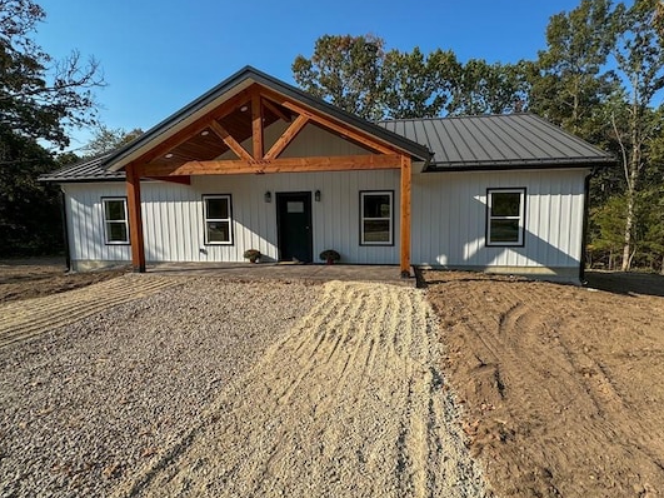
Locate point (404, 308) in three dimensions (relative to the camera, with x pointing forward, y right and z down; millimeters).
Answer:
(5891, 1244, 996)

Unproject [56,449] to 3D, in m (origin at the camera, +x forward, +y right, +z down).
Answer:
(2.63, -1.95, 1.42)

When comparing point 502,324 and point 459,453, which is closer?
point 459,453

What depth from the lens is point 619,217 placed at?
1491 centimetres

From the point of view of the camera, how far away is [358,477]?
226 cm

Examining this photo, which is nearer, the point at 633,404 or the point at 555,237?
the point at 633,404

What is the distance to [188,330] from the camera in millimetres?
5122

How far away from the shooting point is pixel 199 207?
35.1ft

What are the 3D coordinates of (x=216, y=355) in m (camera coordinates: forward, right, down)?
(4.26, -1.35, 1.26)

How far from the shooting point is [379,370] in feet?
12.4

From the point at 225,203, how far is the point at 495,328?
27.1 ft

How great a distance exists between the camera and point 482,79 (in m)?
24.0

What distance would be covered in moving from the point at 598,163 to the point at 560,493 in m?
7.95

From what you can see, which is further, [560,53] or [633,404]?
[560,53]

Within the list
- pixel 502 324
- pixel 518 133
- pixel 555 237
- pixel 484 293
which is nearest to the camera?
pixel 502 324

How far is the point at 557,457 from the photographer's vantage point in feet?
7.79

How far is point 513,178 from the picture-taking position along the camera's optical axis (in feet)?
27.8

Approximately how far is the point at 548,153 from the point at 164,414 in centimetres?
926

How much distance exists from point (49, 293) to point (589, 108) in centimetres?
2660

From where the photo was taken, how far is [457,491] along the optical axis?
6.95 ft

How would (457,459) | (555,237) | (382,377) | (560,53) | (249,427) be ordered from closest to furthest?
(457,459) → (249,427) → (382,377) → (555,237) → (560,53)

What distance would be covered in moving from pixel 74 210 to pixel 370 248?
9290 mm

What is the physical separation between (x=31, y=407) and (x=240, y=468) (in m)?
2.20
